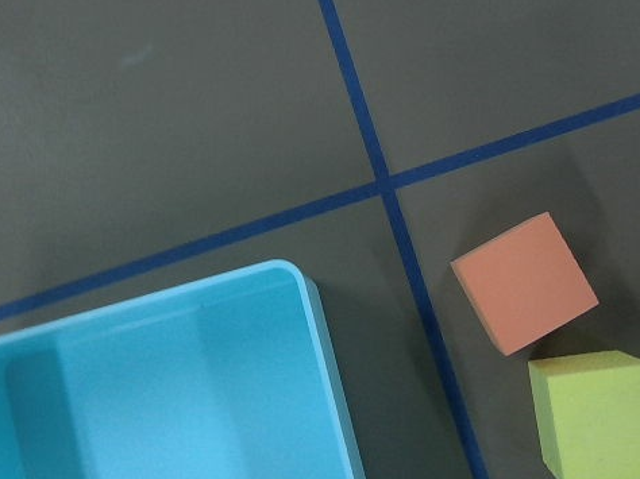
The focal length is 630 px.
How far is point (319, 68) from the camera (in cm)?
44.7
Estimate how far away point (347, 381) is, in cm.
42.5
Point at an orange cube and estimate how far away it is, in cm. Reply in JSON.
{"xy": [525, 286], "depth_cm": 36.8}
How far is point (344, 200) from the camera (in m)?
0.437
